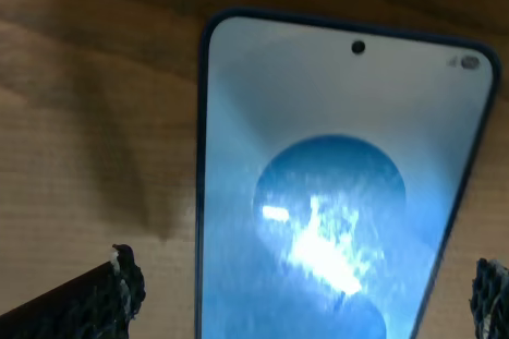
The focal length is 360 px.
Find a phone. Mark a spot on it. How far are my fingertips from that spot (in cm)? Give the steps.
Where the fingertips would meet: at (305, 284), depth ≈ 9.5 cm
Phone: at (346, 105), depth ≈ 9.8 cm
Forward = object depth − fingertip depth = 9.8 − 9.5 = 0.3 cm
Right of the fingertips ≈ 1.1 cm
Down from the fingertips ≈ -4.9 cm
Distance = √(forward² + right² + down²) = √(0.3² + 1.1² + (-4.9)²) = 5.0 cm
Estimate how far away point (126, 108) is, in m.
0.095
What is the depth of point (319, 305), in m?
0.121
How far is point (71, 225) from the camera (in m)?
0.108
